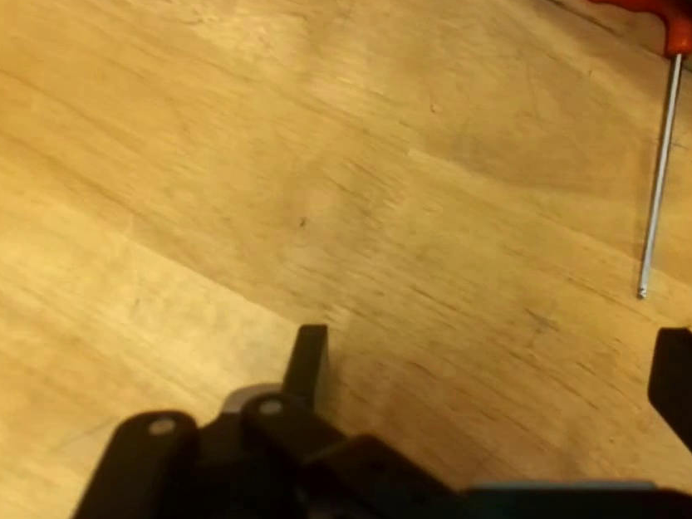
1. At which pixel can you see the orange-handled hex key, and how far away, in inches?
(x=660, y=171), 9 inches
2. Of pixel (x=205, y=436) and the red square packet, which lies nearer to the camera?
I can't find the red square packet in this picture.
